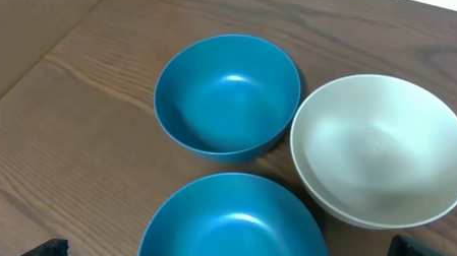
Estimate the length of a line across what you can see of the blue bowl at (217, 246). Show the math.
True size ≈ 16.8 cm
Edge pixels: (140, 246), (324, 246)
Size in pixels = 324 - 140 = 184 px
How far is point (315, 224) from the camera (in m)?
0.29
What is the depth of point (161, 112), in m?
0.39
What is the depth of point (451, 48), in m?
0.44
